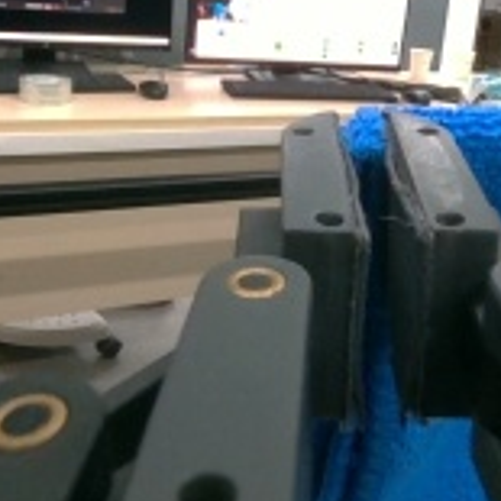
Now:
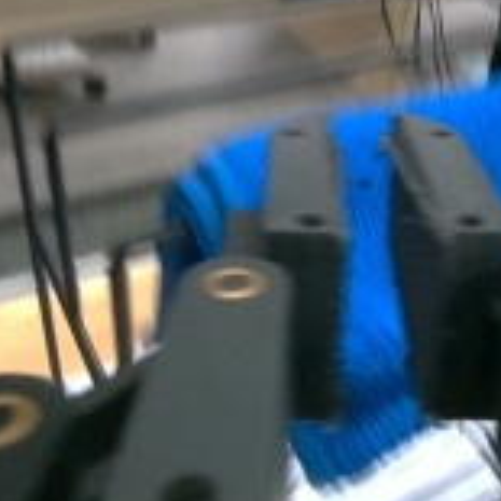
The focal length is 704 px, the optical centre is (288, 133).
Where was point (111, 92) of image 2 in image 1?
[125, 350]
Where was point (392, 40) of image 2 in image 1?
hidden
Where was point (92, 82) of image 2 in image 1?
[106, 343]
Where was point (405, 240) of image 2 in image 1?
on the gripper
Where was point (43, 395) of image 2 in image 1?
on the gripper
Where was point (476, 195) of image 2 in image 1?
on the gripper
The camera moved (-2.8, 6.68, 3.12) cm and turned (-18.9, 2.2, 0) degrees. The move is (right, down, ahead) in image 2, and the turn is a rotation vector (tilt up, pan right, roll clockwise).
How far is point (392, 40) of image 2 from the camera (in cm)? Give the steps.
In image 1: hidden, so can't triangulate
Estimated depth ≈ 185.6 cm
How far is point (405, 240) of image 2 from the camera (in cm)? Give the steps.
In image 1: it moves with the camera, so can't triangulate
Estimated depth ≈ 8.9 cm
